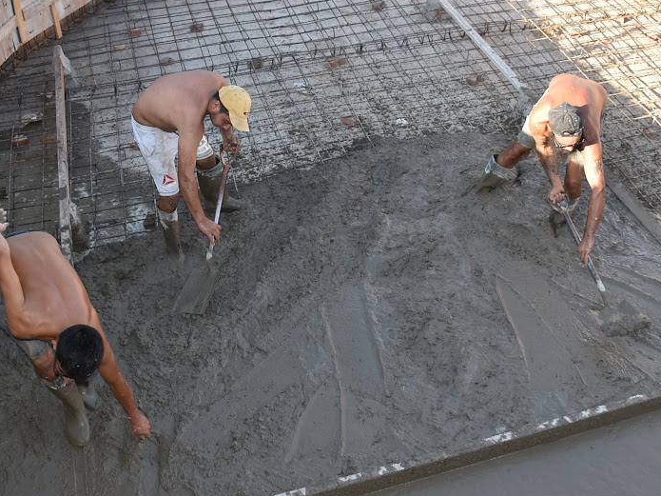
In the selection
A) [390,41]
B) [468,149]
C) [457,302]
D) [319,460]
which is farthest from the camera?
[390,41]

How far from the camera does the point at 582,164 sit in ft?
14.5

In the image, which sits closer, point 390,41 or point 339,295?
point 339,295

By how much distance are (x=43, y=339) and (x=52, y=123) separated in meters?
2.69

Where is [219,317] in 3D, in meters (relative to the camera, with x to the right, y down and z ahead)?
(-0.63, 0.39, 4.19)

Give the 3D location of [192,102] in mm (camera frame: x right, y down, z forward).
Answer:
(-745, -786, 3987)

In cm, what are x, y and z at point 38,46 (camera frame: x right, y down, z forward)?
(-246, -170, 622)

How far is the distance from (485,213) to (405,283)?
805 mm

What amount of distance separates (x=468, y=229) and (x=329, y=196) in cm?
93

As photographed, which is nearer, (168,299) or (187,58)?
(168,299)

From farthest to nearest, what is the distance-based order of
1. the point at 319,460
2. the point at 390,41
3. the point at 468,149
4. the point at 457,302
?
the point at 390,41, the point at 468,149, the point at 457,302, the point at 319,460

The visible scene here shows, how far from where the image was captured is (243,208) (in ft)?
15.9

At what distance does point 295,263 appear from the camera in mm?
4445

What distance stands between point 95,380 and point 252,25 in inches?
147

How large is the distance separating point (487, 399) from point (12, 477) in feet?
7.75

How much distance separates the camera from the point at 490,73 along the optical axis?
20.1ft

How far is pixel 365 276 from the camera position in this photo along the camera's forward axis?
4.37 m

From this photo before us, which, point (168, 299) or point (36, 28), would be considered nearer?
point (168, 299)

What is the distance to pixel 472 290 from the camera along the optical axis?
14.2ft

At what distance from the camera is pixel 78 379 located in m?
3.02

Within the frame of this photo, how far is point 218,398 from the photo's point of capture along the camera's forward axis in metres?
3.84

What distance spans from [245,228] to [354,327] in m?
1.04

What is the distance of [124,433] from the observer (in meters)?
3.70
